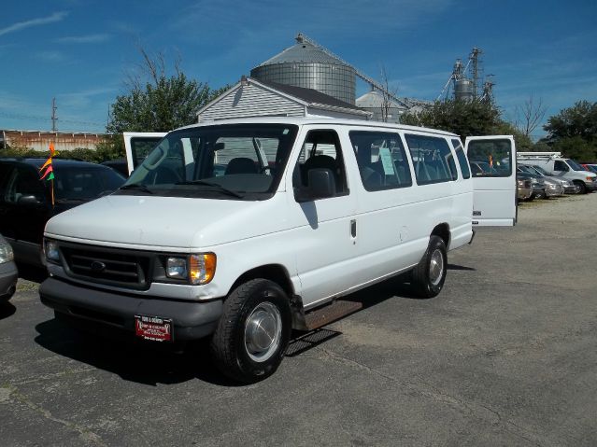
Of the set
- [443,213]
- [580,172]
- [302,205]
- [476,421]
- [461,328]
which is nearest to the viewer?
[476,421]

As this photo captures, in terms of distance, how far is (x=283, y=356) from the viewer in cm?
488

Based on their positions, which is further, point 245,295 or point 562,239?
point 562,239

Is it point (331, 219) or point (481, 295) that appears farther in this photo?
point (481, 295)

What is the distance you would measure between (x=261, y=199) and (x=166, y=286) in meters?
1.03

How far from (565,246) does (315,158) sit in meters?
8.74

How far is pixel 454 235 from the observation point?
25.7 feet

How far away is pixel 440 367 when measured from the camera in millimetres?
4942

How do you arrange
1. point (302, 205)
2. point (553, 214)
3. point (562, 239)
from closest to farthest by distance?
point (302, 205) < point (562, 239) < point (553, 214)

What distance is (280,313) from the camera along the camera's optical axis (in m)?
4.68

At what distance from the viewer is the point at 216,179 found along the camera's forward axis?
16.4ft

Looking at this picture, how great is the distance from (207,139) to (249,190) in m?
1.04

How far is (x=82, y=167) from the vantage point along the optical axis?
27.9ft

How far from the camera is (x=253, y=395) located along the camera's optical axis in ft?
14.2

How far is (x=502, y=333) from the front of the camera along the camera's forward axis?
5.94 metres

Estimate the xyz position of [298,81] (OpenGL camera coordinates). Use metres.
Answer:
(0.00, 7.98, -32.31)

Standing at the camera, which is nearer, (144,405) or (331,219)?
(144,405)

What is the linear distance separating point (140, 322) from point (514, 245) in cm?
982

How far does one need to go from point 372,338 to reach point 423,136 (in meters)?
2.86

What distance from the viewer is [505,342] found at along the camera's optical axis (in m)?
5.66

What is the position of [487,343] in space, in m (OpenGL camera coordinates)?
(1.84, -1.17, -5.60)

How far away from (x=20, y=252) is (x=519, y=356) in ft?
21.2

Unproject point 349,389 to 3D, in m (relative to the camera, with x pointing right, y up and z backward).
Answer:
(0.40, -1.28, -4.44)
